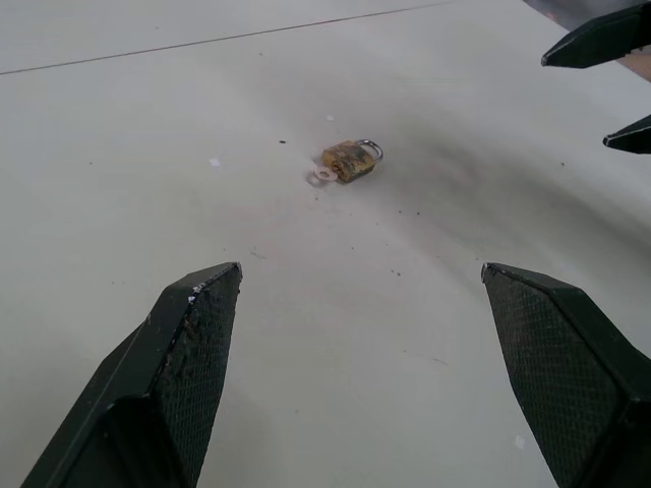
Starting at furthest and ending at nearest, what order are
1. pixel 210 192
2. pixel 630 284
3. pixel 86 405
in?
pixel 630 284
pixel 210 192
pixel 86 405

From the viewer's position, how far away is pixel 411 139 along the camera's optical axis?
10.93 inches

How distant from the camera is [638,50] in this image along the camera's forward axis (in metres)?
0.229

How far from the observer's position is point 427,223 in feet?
0.757

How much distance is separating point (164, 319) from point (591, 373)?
70 millimetres

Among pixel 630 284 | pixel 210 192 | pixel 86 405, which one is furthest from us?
pixel 630 284

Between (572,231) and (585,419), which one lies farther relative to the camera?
(572,231)

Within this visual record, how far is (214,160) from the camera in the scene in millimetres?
208

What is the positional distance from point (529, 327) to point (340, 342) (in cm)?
9.0

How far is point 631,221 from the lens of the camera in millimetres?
309

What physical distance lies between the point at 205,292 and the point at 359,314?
108 mm

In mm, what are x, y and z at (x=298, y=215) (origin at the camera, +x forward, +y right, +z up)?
(204, -13, 15)

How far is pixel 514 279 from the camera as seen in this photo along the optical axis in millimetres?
87

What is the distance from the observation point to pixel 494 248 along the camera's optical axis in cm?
23.6

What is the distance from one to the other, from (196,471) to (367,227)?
0.524 feet

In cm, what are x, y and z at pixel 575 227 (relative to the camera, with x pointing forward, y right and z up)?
(27.8, 17.6, 1.3)

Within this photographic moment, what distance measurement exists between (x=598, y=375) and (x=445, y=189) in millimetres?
205

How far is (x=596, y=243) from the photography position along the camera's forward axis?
27.4 centimetres

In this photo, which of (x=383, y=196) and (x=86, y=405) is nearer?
(x=86, y=405)

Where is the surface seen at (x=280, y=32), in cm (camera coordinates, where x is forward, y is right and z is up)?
(31.7, -3.6, 17.1)

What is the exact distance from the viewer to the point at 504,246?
24.0 cm
